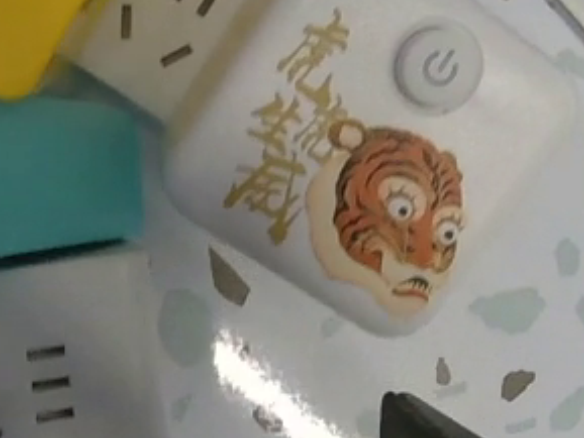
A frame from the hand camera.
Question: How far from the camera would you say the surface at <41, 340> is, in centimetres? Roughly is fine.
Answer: 15

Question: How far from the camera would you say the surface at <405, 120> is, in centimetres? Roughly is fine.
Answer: 14

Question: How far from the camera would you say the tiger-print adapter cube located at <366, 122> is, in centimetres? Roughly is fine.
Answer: 13

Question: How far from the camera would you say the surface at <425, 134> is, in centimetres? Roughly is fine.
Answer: 14

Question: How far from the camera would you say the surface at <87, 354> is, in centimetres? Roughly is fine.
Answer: 15

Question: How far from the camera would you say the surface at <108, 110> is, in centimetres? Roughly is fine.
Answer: 18

